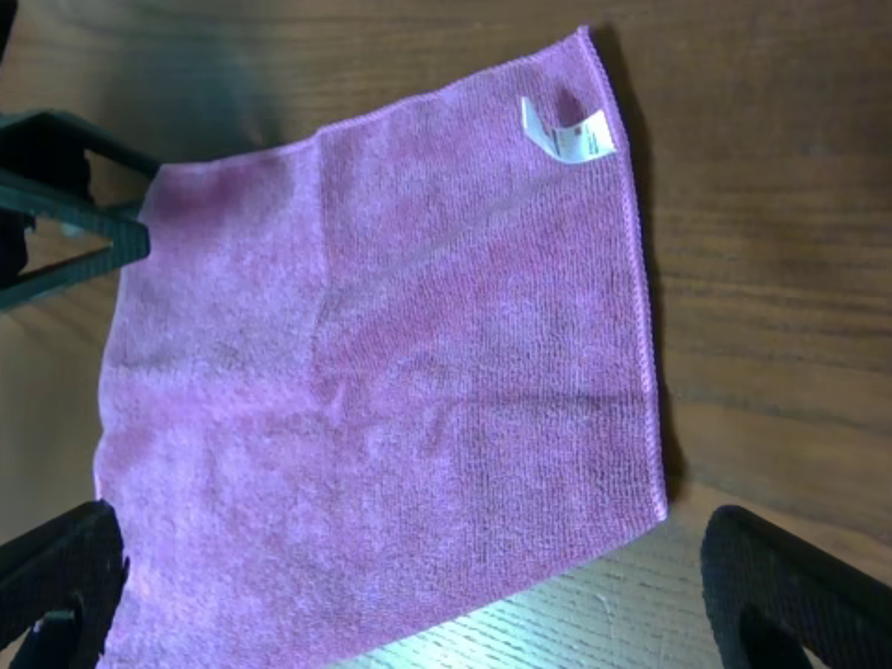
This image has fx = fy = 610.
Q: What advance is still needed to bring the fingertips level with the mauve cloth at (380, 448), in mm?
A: Still 138 mm.
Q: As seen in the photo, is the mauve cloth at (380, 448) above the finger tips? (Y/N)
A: Y.
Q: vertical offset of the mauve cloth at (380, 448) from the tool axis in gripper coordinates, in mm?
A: Shift 79 mm down.
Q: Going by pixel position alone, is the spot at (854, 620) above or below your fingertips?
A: The spot at (854, 620) appears below the fingertips in the picture.
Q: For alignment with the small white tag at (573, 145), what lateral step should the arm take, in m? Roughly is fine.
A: 0.06 m to the right.
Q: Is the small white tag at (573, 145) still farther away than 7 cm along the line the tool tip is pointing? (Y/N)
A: Y
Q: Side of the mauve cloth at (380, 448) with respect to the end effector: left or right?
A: I'd say left.
